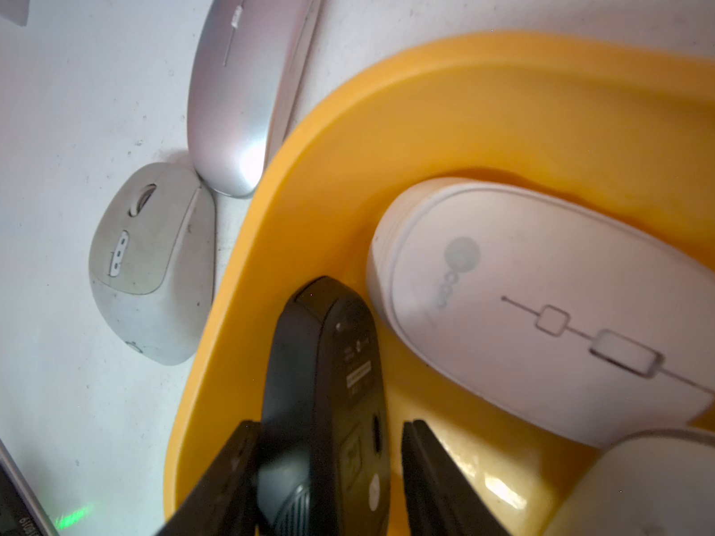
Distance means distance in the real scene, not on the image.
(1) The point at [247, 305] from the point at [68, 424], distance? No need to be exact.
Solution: About 264 millimeters.
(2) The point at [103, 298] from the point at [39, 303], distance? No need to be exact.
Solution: About 170 millimeters.
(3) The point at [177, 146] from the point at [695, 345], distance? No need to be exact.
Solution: About 242 millimeters.
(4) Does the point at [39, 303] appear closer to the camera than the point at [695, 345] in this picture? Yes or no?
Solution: No.
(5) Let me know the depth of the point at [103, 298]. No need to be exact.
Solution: About 155 millimeters.
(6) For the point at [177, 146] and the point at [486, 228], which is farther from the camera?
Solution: The point at [177, 146].
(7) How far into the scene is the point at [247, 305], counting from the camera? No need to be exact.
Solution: About 97 millimeters.
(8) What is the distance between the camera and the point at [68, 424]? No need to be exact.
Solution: About 230 millimeters.
